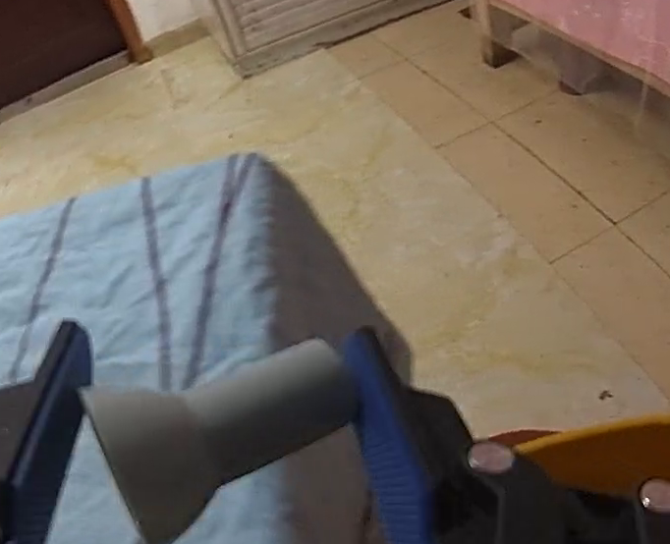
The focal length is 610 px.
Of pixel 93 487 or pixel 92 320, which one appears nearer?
pixel 93 487

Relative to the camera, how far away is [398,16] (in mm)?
2098

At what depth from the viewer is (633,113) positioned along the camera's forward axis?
133.0 cm

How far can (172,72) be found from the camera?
2259 millimetres

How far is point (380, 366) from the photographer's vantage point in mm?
106

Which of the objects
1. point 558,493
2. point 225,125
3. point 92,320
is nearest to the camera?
point 558,493

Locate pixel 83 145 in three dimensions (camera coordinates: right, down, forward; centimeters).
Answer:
(-89.6, -44.7, 200.0)

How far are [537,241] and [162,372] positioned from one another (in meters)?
1.128

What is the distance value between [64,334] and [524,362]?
3.370 ft

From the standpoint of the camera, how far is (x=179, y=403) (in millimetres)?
100

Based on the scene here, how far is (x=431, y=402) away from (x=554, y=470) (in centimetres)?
23.1

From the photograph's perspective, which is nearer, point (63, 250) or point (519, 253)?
point (63, 250)

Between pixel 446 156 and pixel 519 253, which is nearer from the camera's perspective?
pixel 519 253

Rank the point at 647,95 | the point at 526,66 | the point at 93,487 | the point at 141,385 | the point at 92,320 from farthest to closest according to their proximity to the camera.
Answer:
1. the point at 526,66
2. the point at 647,95
3. the point at 92,320
4. the point at 141,385
5. the point at 93,487

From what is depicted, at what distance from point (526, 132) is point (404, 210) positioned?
1.345ft

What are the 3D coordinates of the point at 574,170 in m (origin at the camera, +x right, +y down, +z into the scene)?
(0.575, -0.222, 1.347)

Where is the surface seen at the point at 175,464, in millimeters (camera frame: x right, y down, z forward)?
(-25, 32, 93)

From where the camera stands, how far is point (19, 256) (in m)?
0.292

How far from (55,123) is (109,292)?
7.437 ft

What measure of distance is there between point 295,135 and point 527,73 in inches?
28.36

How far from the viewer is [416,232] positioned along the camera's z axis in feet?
4.383

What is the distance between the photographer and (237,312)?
0.775ft

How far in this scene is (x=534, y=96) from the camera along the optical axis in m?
1.574
